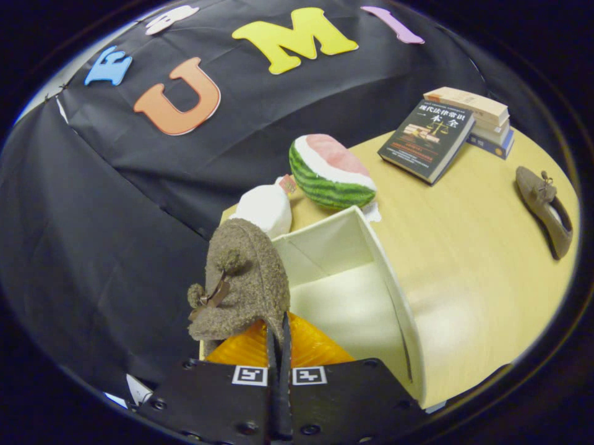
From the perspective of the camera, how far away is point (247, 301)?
12.3 cm

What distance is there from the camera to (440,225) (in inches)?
11.73

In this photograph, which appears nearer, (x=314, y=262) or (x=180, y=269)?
(x=314, y=262)

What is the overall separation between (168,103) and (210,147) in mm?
289

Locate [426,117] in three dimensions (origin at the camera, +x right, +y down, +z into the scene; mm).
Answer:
(343, -317, 362)

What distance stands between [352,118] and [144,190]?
0.922m

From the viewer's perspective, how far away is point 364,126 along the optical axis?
62.0cm

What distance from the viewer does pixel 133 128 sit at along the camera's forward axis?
509mm

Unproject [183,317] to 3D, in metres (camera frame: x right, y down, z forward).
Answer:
(-0.508, 0.494, 0.694)

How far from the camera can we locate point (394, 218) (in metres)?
0.368

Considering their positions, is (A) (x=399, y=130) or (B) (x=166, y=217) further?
(B) (x=166, y=217)

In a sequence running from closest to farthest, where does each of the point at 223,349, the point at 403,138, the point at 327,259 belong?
1. the point at 223,349
2. the point at 327,259
3. the point at 403,138

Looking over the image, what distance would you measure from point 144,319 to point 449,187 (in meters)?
1.116

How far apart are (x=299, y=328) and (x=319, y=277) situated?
23.7 centimetres

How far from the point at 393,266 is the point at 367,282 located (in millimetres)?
59

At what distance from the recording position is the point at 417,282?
262 millimetres

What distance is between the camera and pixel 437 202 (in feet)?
1.081

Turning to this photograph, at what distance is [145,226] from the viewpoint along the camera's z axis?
0.675m

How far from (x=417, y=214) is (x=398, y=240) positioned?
0.246 feet

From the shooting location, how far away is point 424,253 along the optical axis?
285 mm

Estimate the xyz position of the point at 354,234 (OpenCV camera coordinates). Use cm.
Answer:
(7.5, 1.8, 25.4)

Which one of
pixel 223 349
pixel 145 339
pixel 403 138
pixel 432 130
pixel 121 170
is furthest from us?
pixel 121 170
